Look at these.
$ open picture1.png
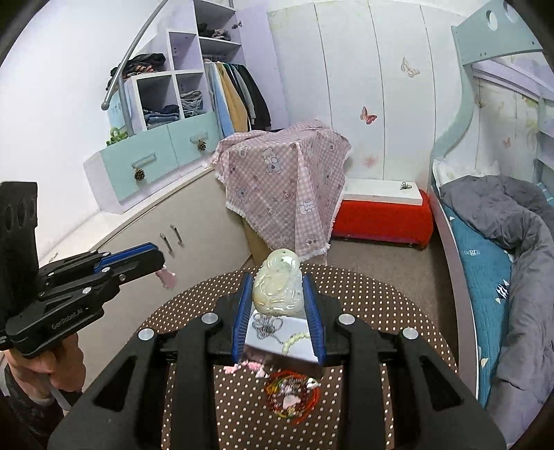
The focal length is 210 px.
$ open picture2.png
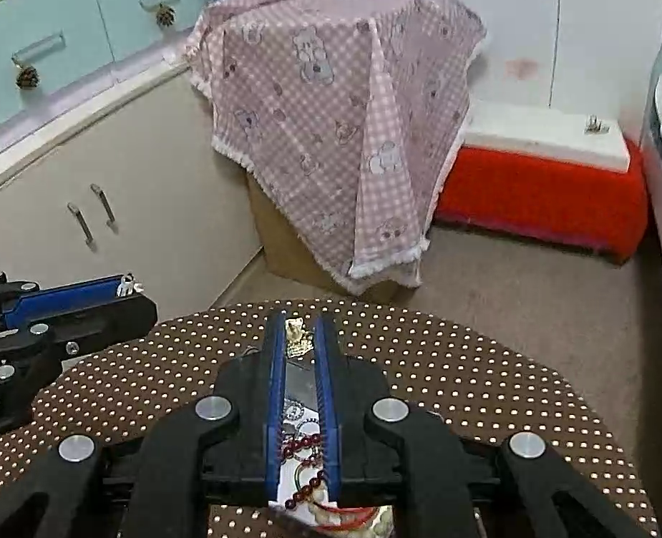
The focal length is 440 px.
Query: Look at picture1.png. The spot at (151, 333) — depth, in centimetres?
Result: 6.4cm
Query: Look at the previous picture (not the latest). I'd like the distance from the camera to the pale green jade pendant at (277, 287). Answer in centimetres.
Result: 11.7cm
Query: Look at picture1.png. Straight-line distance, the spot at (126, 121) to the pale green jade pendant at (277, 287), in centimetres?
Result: 101.0cm
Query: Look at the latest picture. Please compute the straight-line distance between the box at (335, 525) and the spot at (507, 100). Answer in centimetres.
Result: 155.3cm
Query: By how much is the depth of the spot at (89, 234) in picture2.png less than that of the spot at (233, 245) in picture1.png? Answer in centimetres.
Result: 48.6cm
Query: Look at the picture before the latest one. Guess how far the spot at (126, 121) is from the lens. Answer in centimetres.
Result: 69.3cm
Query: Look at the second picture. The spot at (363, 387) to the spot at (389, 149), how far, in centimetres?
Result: 85.8cm
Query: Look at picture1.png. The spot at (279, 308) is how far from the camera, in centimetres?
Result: 10.9cm
